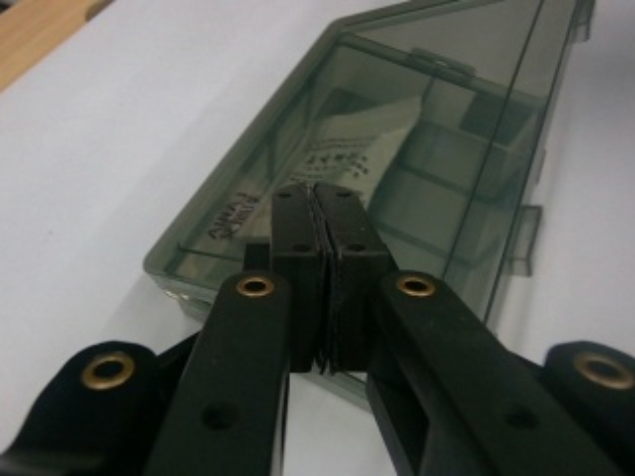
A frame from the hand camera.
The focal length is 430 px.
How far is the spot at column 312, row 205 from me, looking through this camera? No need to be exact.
approx. 11 centimetres
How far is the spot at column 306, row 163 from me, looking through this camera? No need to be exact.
approx. 26 centimetres
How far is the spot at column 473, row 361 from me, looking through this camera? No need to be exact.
approx. 6 centimetres
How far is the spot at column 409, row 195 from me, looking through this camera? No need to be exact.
approx. 26 centimetres
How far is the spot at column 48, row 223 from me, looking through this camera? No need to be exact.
approx. 23 centimetres
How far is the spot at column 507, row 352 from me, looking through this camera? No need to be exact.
approx. 6 centimetres
